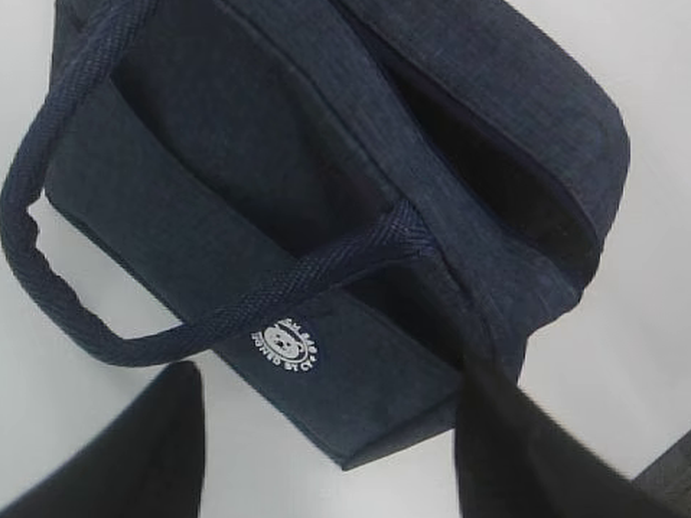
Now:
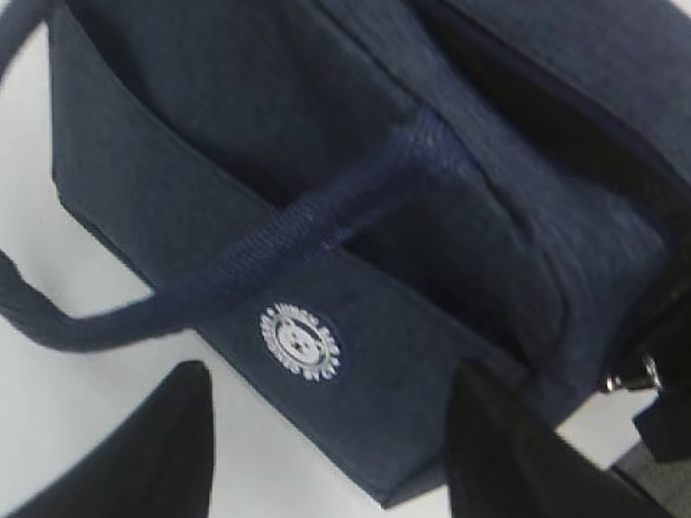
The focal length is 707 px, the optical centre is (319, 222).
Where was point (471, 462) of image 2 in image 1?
on the gripper
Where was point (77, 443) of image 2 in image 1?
hidden
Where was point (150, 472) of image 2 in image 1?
on the gripper
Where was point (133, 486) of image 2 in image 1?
on the gripper
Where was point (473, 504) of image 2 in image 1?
on the gripper
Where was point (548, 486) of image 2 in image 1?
on the gripper
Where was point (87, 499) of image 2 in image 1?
on the gripper
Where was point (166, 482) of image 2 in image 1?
on the gripper
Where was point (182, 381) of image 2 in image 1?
on the gripper
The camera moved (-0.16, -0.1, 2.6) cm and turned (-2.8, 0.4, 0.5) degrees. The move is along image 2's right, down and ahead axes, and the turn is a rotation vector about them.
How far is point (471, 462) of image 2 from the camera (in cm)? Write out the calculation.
Match in image 1: it moves with the camera, so can't triangulate
Estimated depth ≈ 10.4 cm
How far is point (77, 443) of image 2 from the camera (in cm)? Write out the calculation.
Match in image 1: hidden, so can't triangulate
Estimated depth ≈ 30.1 cm
